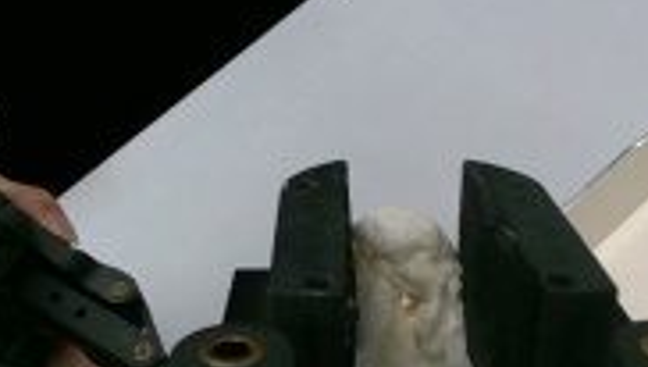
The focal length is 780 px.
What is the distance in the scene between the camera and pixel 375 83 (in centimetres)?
41.9

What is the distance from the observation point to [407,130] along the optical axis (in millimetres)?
373

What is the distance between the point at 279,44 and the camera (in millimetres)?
523

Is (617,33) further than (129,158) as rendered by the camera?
No

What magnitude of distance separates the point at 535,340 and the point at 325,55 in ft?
1.345

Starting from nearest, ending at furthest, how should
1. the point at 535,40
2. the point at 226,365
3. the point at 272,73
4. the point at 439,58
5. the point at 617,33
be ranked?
the point at 226,365 → the point at 617,33 → the point at 535,40 → the point at 439,58 → the point at 272,73

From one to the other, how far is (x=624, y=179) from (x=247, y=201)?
20.5 cm

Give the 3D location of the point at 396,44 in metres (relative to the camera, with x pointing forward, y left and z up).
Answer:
(0.434, -0.041, 0.078)

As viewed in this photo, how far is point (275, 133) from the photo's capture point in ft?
1.448

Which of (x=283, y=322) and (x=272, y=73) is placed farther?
(x=272, y=73)

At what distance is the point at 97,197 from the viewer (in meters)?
0.512

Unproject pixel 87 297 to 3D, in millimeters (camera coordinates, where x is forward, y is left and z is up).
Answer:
(227, 69, -33)

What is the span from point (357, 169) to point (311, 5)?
0.207 meters

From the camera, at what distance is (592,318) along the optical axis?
0.241 ft

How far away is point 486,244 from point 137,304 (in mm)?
157

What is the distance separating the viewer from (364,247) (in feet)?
0.319

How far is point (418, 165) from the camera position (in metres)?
0.351

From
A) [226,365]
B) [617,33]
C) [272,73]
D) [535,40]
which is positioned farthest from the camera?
[272,73]

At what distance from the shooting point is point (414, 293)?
9.3 cm

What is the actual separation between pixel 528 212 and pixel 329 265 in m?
0.025

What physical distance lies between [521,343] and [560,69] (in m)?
0.284

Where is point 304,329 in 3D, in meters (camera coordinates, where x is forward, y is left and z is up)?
(0.077, 0.002, -0.014)

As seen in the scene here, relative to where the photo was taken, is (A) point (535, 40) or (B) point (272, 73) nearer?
(A) point (535, 40)
